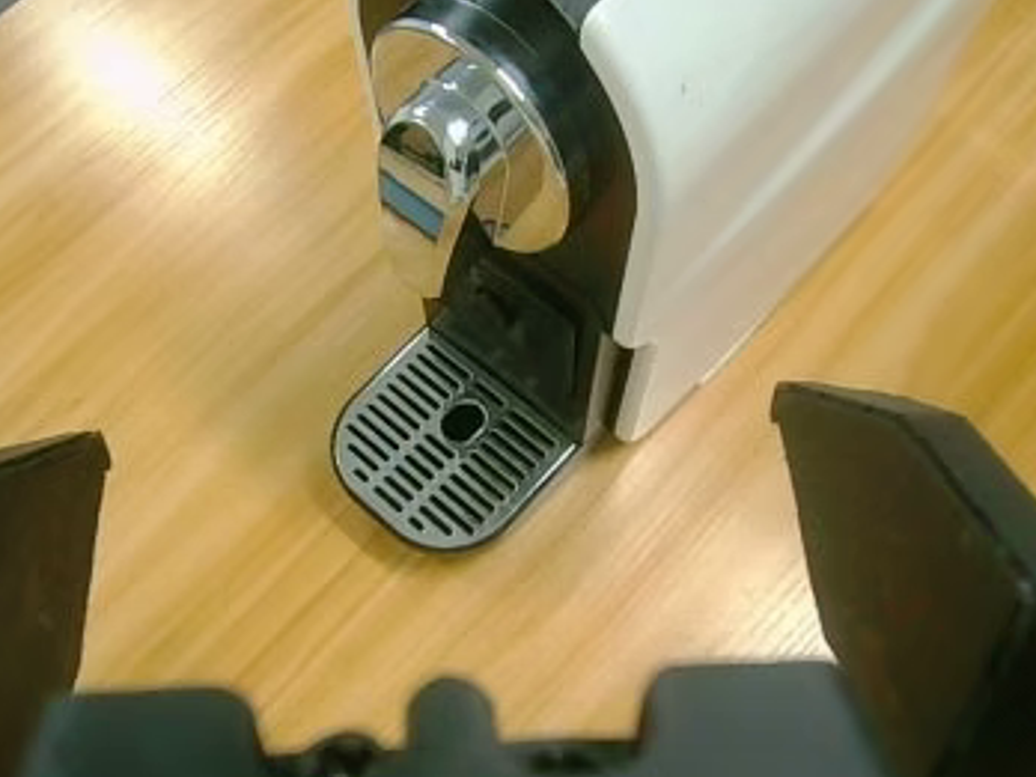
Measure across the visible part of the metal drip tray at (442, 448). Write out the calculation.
Actual size ~ 8.2 cm
Opposite edges: (369, 381), (513, 515)
Size in pixels = sqrt((513 - 369)**2 + (515 - 381)**2) = 197 px
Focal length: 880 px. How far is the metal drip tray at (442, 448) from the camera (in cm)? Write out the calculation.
Distance = focal length * actual size / size in pixels = 880 * 8.2 / 197 = 36.6 cm
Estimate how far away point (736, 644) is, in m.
0.342
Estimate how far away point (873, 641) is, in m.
0.100
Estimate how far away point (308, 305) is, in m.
0.408
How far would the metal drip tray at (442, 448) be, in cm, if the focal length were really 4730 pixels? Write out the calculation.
Distance = focal length * actual size / size in pixels = 4730 * 8.2 / 197 = 196.9 cm
